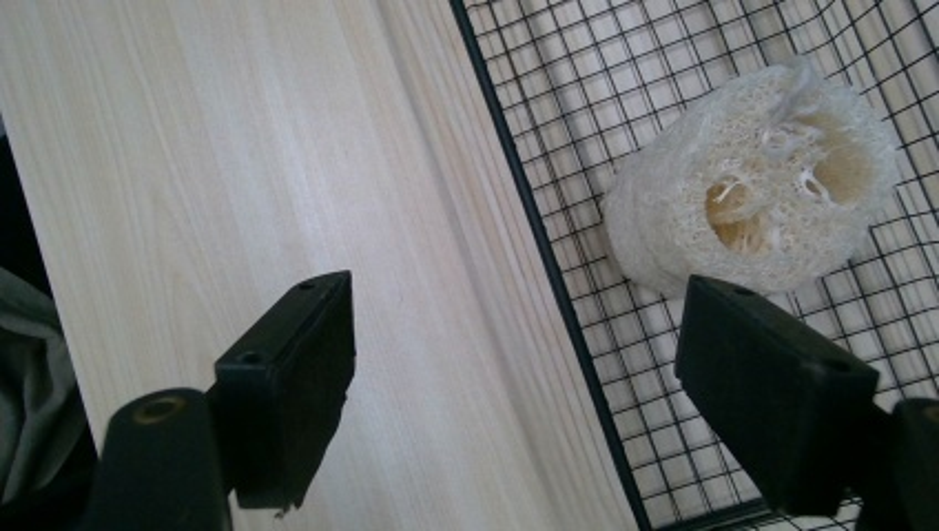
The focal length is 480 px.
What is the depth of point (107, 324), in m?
0.24
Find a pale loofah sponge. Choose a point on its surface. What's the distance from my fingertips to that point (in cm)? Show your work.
Where the fingertips would meet: pixel (506, 293), depth ≈ 11.2 cm
Pale loofah sponge: pixel (745, 202), depth ≈ 13.5 cm
Forward = object depth - fingertip depth = 13.5 - 11.2 = 2.3 cm
Right of the fingertips ≈ 6.9 cm
Down from the fingertips ≈ -2.4 cm
Distance = √(forward² + right² + down²) = √(2.3² + 6.9² + (-2.4)²) = 7.7 cm
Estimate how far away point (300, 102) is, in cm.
23.6
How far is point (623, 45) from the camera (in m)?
0.22
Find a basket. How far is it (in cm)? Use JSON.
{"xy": [594, 67], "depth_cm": 21.9}
